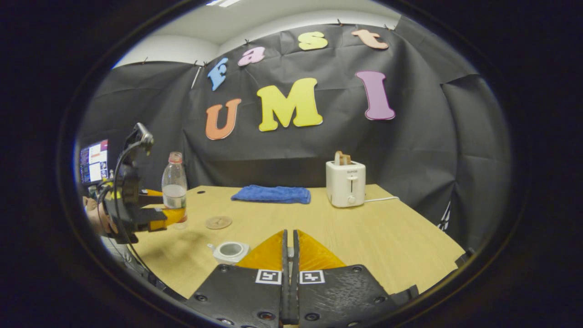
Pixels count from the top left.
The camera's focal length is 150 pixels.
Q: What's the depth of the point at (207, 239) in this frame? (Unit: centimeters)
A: 29.5
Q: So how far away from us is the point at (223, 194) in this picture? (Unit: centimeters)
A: 71.9
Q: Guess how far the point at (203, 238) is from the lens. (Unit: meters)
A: 0.299
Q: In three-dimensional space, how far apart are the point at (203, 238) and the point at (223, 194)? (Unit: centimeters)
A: 44.4
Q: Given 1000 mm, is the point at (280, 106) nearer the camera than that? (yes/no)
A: yes
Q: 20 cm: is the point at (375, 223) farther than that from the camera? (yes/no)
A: yes
